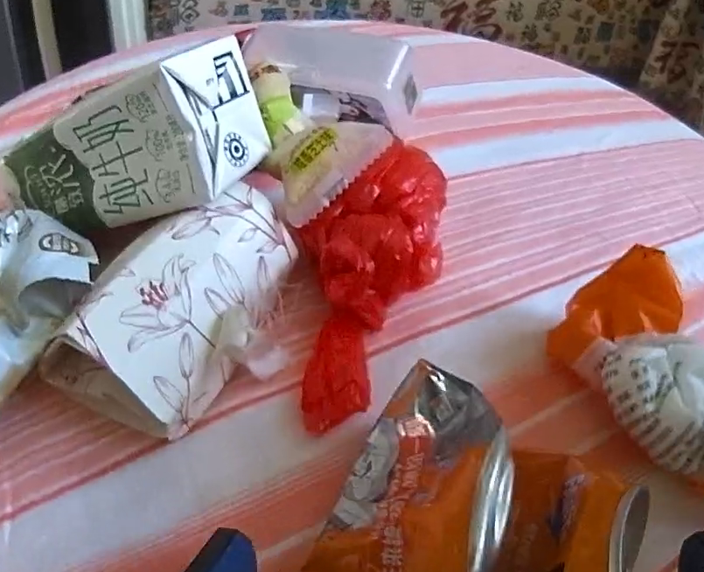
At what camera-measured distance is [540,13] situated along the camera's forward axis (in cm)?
88.0

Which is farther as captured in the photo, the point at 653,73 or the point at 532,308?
the point at 653,73

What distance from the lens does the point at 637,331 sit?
5.98 inches

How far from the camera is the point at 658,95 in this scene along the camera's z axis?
0.940m

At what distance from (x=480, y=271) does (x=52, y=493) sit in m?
0.181

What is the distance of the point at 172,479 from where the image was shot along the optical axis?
0.499 ft

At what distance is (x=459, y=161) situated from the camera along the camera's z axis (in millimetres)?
283

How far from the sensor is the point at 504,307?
0.204 metres

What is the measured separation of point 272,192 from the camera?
7.33 inches

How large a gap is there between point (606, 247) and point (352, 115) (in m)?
0.137

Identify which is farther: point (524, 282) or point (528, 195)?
point (528, 195)

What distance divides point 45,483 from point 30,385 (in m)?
0.043

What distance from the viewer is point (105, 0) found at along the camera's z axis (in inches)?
27.03

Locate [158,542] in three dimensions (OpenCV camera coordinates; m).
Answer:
(-0.059, 0.070, 0.137)

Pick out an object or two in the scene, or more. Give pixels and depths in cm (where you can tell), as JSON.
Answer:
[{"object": "striped tablecloth", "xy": [644, 174], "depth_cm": 29.1}, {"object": "milk carton", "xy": [137, 156]}, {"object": "knotted orange-and-white bag", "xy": [662, 393], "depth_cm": 13.0}]

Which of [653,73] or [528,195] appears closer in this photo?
[528,195]

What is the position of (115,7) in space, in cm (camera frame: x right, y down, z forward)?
(-37.8, -43.6, 70.3)

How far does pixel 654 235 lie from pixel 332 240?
6.81 inches
